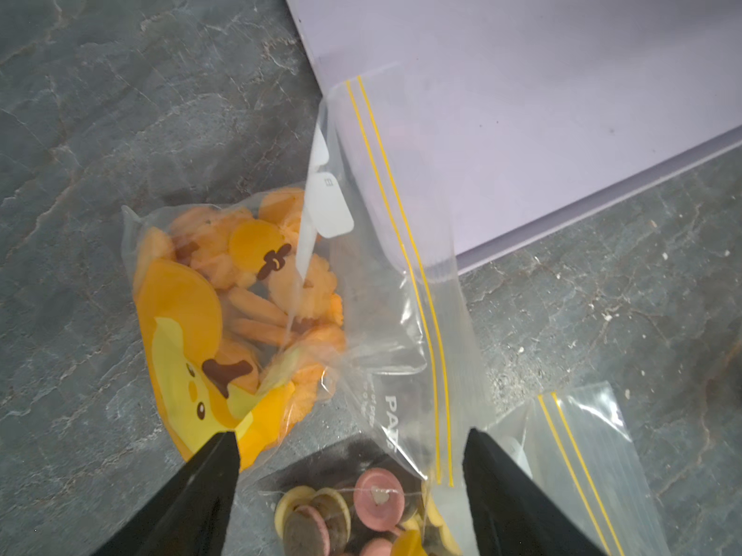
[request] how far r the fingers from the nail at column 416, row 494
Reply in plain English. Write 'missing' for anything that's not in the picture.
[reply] missing
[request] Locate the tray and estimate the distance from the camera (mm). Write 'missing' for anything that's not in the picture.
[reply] column 577, row 121, 228 millimeters
